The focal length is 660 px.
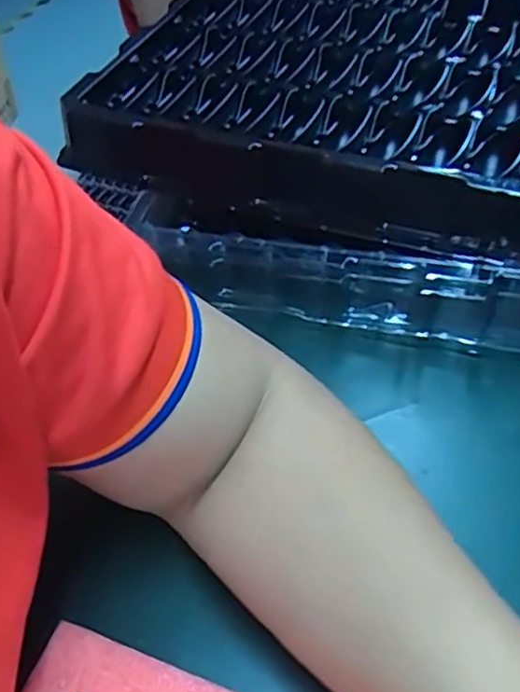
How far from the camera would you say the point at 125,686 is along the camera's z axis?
260 mm

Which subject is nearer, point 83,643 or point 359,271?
point 83,643

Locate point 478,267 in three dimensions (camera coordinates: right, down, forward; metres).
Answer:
(0.118, -0.042, 0.378)

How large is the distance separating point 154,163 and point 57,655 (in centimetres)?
30.4

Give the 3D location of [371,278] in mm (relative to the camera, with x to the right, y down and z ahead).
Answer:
(64, -38, 397)

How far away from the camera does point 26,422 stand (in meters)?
0.206

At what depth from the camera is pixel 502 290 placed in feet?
1.235

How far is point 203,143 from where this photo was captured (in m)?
0.410

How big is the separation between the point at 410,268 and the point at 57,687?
281mm

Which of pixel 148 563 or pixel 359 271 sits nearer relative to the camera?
pixel 148 563

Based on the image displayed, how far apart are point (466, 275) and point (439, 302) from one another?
0.024m

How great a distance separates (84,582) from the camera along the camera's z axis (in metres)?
0.317

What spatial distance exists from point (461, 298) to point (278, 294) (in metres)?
0.105

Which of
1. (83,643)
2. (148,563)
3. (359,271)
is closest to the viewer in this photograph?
(83,643)

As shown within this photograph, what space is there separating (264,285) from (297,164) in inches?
2.86

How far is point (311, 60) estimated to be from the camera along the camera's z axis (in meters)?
0.506

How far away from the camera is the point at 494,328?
393 mm

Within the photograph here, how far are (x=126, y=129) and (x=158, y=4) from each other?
50.8cm

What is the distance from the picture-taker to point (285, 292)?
408mm

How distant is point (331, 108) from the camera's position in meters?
0.462

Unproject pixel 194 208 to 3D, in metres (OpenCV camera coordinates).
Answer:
(-0.045, -0.091, 0.445)

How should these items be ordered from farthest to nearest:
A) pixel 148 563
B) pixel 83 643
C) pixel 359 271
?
pixel 359 271 → pixel 148 563 → pixel 83 643
